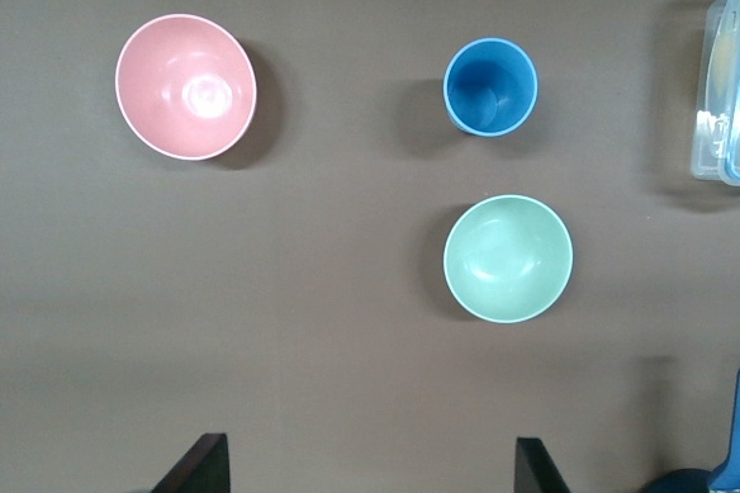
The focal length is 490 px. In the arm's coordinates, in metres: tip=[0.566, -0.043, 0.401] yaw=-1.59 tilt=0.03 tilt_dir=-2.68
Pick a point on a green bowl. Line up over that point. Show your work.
Green bowl: at (508, 249)
Spot straight below the gripper: (390, 270)
Error right in the image ≈ 0.135 m
Error up in the image ≈ 0.024 m
Image right, in the arm's axes = (cos(yaw), sin(yaw)) = (cos(-1.59), sin(-1.59)) = (-0.019, -1.000)
Image up, in the arm's axes = (-sin(yaw), cos(yaw)) = (1.000, -0.019)
Move = error right * image right + error up * image up = 0.135 * (-0.019, -1.000) + 0.024 * (1.000, -0.019) = (0.021, -0.135) m
Goal = tip + move = (0.566, -0.043) + (0.021, -0.135) = (0.587, -0.178) m
Length of the move = sqrt(0.021^2 + (-0.135)^2) = 0.137 m
Already lined up (within 0.02 m)? 0.137 >= 0.02, so no
